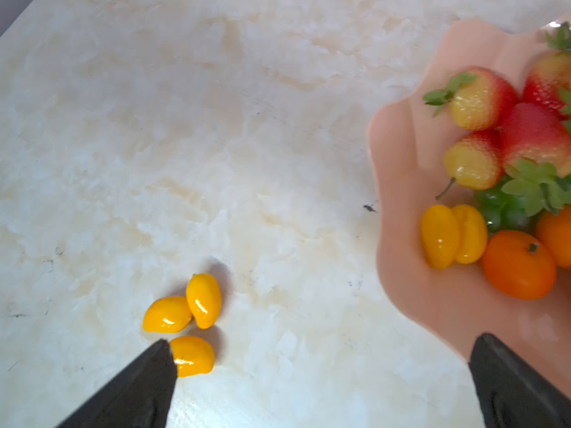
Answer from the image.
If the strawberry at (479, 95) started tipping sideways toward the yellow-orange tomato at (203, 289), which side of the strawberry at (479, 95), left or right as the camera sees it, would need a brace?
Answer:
Left.
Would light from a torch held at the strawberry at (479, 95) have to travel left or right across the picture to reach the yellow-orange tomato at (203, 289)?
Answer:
Left.
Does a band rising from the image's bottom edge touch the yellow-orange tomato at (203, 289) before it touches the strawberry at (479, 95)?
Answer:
Yes.
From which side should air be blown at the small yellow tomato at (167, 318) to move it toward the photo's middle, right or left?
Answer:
Left.
